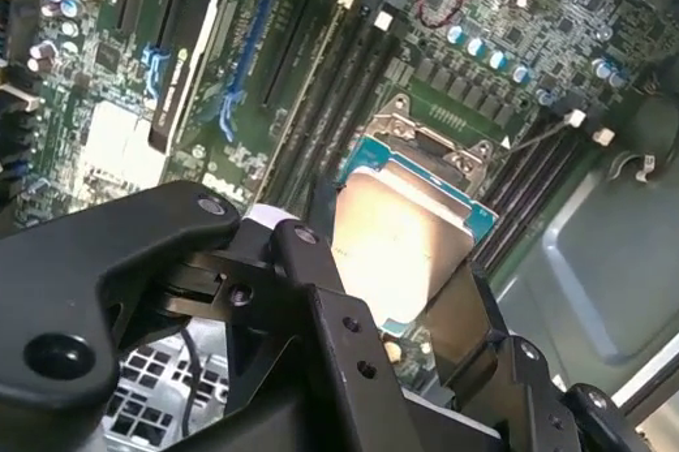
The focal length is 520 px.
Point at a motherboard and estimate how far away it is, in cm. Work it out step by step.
Position in the image: (237, 77)
Opposite edges: (38, 89), (635, 89)
Span in pixels = 635 - 38 = 597 px
Physical span ≈ 33.8 cm
Distance = focal length · physical span / span in pixels = 520 · 33.8 / 597 = 29.4 cm
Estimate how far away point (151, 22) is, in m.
0.27
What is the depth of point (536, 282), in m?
0.32
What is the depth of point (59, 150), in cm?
31.1
